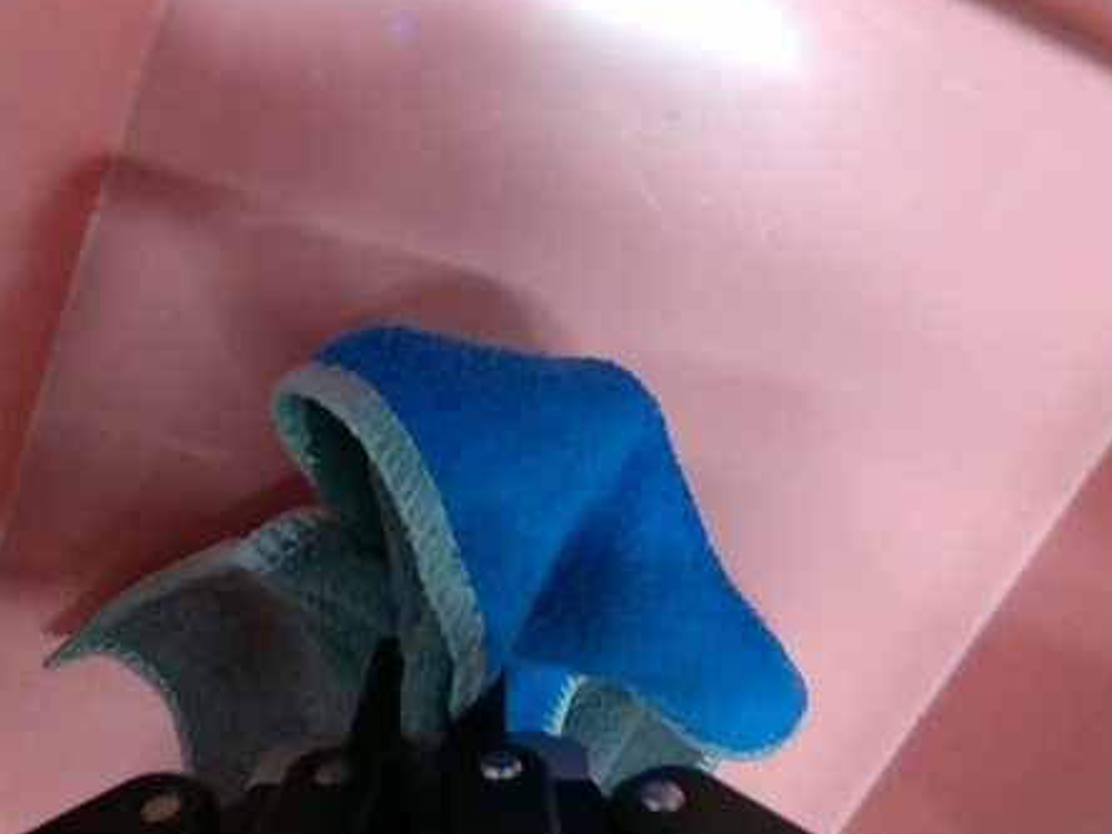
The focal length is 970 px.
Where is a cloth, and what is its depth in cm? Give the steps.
Location: (504, 524)
Edges: (419, 330), (430, 743)
Size in pixels = √((430 - 419)² + (743 - 330)²) = 413 px
Physical size ≈ 5.9 cm
Distance from the camera = focal length · physical size / size in pixels = 970 · 5.9 / 413 = 13.9 cm
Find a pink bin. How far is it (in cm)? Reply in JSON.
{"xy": [815, 78], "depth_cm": 18.7}
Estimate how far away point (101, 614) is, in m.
0.181
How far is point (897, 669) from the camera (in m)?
0.239
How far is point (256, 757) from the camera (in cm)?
16.3
